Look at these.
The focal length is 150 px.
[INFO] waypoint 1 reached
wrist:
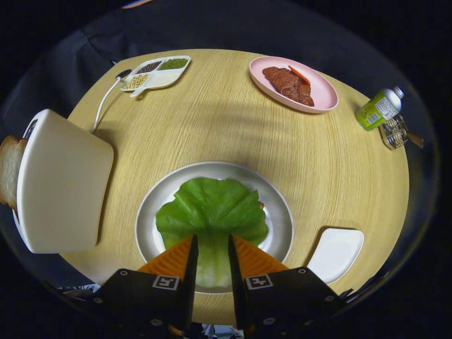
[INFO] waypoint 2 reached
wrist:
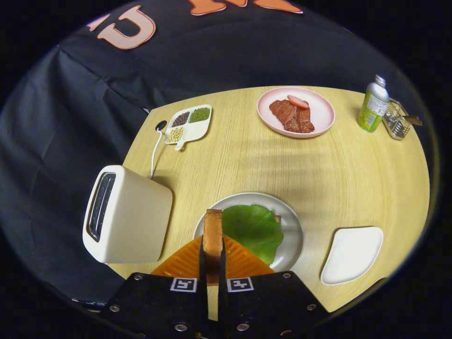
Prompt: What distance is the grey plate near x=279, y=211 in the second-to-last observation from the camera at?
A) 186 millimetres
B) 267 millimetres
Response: A) 186 millimetres

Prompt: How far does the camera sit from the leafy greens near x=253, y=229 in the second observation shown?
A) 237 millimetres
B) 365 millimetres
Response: A) 237 millimetres

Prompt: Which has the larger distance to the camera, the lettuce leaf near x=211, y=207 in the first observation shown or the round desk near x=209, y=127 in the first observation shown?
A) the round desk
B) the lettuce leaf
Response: A) the round desk

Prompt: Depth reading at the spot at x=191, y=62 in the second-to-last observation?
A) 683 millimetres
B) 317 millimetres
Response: B) 317 millimetres

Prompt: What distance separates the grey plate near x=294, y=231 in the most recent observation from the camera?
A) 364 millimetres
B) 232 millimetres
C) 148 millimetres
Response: B) 232 millimetres

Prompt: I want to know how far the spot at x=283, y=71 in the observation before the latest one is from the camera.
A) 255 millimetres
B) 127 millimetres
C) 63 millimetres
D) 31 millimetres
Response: A) 255 millimetres

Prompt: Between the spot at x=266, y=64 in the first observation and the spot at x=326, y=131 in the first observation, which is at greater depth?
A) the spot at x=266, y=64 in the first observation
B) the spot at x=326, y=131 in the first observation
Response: A) the spot at x=266, y=64 in the first observation

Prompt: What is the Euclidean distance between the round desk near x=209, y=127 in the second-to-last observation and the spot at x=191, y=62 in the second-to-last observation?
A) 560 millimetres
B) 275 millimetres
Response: B) 275 millimetres

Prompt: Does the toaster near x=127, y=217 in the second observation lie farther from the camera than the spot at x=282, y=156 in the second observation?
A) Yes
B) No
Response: B) No

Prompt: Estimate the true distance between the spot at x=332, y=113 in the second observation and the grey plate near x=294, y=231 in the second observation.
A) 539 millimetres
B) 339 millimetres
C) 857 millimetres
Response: B) 339 millimetres

